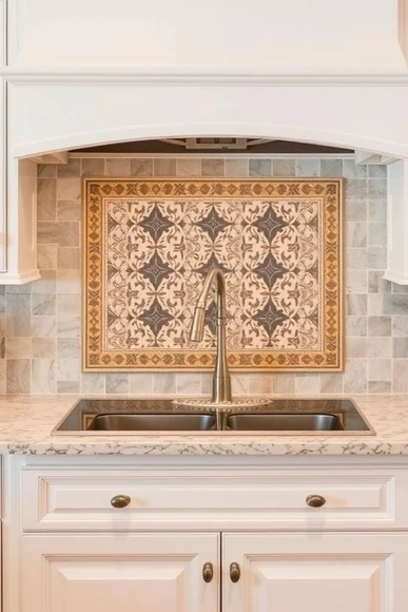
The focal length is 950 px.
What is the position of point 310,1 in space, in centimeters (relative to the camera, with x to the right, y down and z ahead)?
(30, -86, 270)

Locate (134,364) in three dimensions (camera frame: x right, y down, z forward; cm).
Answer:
(-23, 19, 314)

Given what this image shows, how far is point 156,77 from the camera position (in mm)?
2631

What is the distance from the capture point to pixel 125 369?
3145 millimetres

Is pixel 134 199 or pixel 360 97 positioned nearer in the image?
pixel 360 97

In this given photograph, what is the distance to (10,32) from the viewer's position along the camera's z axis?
9.12 feet

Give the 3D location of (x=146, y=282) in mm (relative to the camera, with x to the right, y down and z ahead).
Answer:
(-191, -78, 3141)

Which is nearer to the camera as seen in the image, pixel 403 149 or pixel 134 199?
pixel 403 149

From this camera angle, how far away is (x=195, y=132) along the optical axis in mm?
2653

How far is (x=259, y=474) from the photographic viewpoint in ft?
8.16

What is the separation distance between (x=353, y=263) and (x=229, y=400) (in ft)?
2.02

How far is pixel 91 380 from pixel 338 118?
46.6 inches

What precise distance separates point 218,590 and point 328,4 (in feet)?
5.40

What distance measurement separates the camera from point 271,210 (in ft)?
10.3

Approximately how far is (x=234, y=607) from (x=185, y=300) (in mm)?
1050

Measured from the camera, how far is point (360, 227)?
10.2ft

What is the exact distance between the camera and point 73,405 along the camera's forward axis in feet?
9.68

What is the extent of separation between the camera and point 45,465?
2.49 m

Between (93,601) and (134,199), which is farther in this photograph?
(134,199)

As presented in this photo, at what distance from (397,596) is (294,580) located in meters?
0.28

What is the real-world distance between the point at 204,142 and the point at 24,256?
0.66 meters
